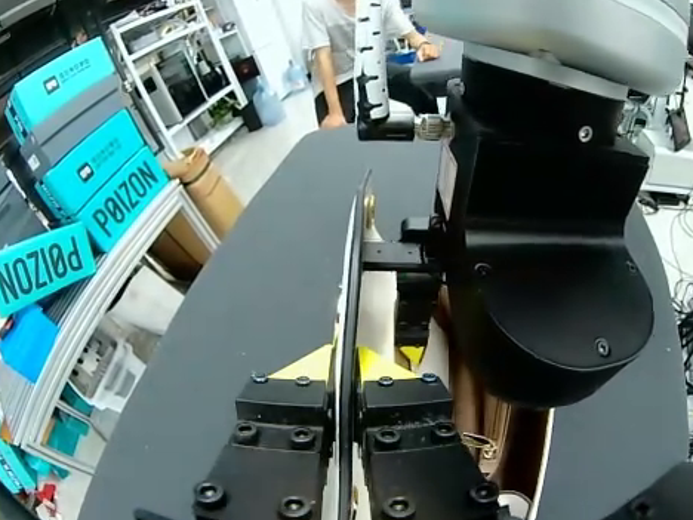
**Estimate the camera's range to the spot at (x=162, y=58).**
223.7cm

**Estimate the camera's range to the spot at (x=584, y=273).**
7.9cm

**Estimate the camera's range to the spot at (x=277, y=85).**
357.5cm

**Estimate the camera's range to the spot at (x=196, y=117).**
302.3cm

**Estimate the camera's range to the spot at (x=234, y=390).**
33.1cm

